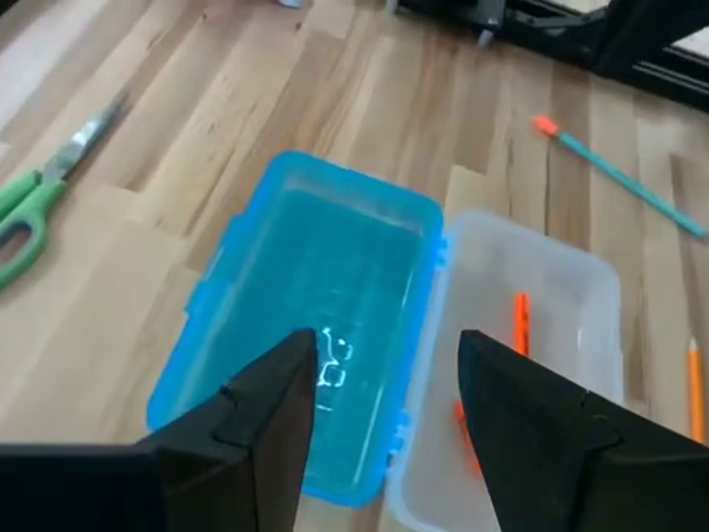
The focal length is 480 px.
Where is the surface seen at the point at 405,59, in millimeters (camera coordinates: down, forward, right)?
(-208, 484, 51)

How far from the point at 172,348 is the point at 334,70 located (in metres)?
0.299

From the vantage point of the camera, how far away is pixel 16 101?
1.204 ft

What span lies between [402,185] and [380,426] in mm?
198

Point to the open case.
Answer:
(318, 325)

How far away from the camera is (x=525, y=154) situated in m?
0.450

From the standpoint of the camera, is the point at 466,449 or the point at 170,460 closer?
the point at 170,460

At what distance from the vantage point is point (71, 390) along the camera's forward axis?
28.1cm

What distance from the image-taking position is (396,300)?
0.349m

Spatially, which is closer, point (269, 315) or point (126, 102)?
point (269, 315)

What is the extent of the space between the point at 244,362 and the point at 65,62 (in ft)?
0.984

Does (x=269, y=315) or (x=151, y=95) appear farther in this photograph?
(x=151, y=95)

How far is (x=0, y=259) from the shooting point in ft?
1.013

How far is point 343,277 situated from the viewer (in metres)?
0.349

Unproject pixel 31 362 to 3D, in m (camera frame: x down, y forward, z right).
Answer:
(0.058, 0.284, -0.194)

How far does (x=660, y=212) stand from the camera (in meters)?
0.450

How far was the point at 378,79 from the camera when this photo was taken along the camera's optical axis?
461mm

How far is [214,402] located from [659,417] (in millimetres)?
378
